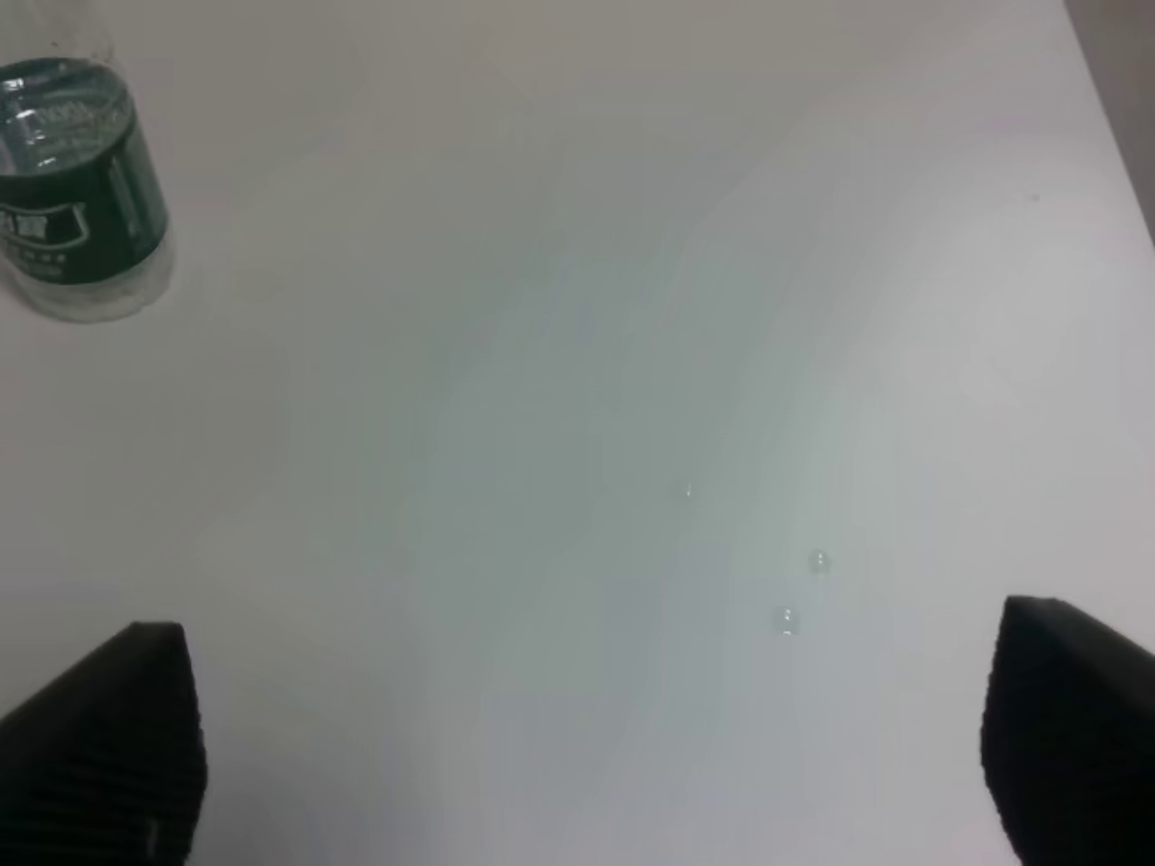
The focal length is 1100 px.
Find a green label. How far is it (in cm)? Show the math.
Location: (82, 221)
Edges: (83, 64), (83, 282)
Apparent size = 282 - 64 = 218 px
Physical size ≈ 7.8 cm
Depth = focal length · physical size / apparent size = 1100 · 7.8 / 218 = 39.4 cm
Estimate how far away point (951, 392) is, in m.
0.44
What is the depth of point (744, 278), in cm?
46.5
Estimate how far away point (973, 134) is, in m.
0.54
